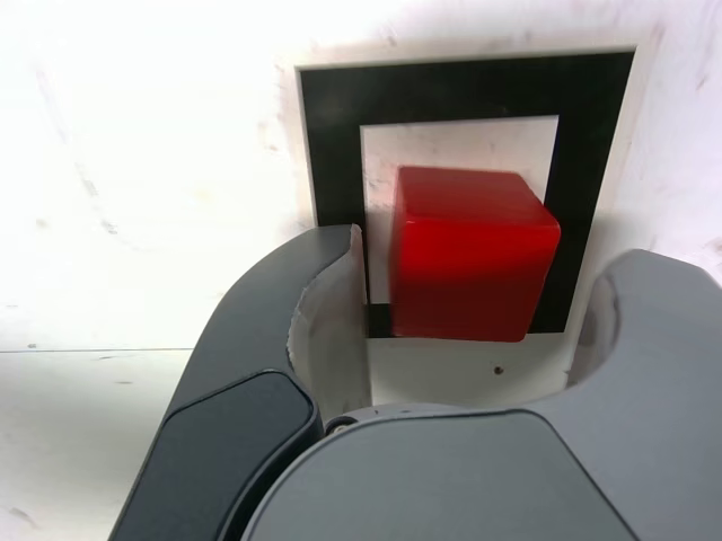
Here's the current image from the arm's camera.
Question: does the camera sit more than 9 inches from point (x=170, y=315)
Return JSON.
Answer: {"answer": false}

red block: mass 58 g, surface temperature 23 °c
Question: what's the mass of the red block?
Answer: the red block has a mass of 58 g.

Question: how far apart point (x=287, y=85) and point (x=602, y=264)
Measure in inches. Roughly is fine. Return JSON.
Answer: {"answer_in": 5}

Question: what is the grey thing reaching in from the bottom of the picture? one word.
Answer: gripper

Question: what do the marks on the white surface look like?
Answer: they're faint smudges and scuffs, with a few small dark specks.

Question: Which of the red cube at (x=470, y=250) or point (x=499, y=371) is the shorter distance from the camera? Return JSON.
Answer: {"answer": "red cube at (x=470, y=250)"}

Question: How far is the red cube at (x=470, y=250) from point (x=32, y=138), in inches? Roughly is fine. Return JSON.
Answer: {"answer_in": 6}

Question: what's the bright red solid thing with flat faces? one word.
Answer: cube

